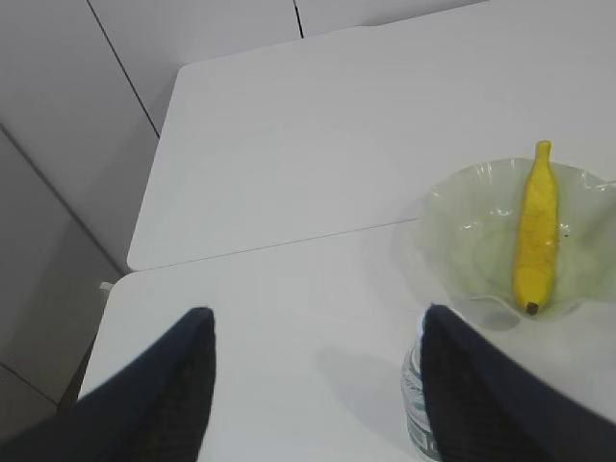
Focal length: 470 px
the point at x=298, y=232 depth value:
25 inches.
the point at x=397, y=346 camera depth:
19 inches.
the point at x=160, y=347 distance from the point at x=75, y=141:
49 inches.
the point at x=71, y=77 range from camera:
42 inches.
